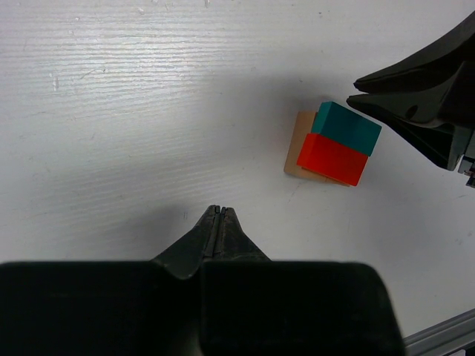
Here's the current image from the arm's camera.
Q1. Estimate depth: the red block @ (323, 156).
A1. ~20.9 centimeters.

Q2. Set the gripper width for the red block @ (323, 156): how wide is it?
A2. ~2.6 centimeters.

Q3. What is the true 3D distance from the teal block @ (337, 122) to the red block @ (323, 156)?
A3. ~2.5 centimeters.

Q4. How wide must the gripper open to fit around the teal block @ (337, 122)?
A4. ~2.4 centimeters.

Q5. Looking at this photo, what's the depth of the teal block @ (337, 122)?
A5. ~20.6 centimeters.

